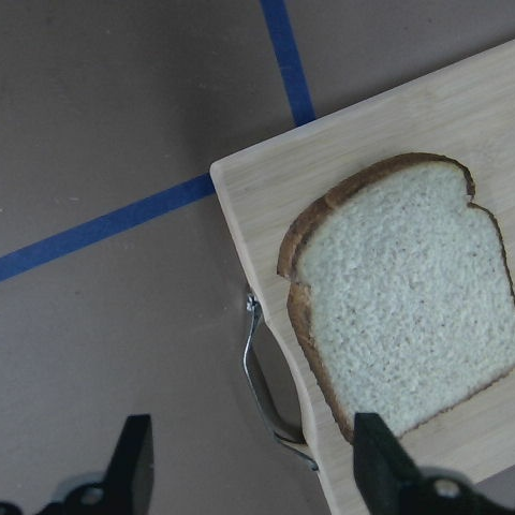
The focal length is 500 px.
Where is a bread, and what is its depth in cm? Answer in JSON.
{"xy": [407, 322], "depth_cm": 24.3}
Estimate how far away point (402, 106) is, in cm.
21.6
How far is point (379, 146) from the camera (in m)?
0.219
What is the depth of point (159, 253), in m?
0.228
